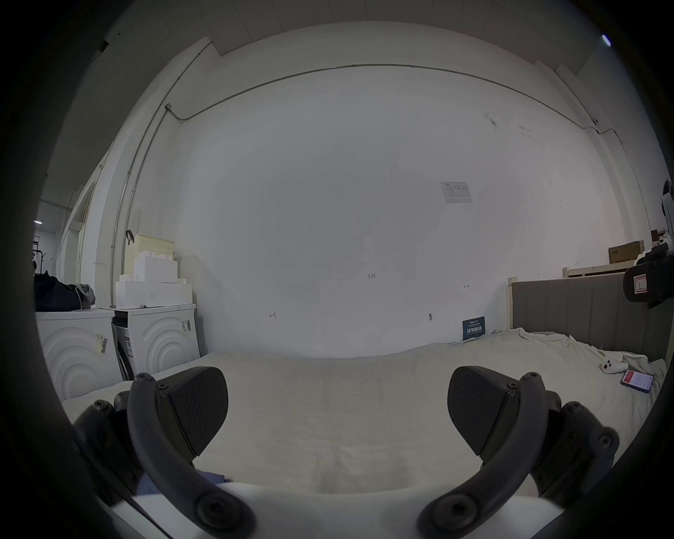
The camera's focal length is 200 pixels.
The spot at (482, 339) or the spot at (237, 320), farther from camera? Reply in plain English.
That's the spot at (237, 320).

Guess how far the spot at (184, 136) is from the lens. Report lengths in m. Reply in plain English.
It's 1.53 m away.

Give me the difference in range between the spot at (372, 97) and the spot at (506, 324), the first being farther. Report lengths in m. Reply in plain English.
My estimate is 0.27 m.

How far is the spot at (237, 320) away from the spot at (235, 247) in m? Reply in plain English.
Approximately 0.52 m.

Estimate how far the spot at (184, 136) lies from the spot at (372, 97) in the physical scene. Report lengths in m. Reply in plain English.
~2.14 m

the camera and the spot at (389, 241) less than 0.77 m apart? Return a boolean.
false

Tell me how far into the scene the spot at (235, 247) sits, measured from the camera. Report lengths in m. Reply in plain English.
About 1.30 m from the camera.

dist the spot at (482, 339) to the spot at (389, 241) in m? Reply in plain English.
My estimate is 0.85 m.

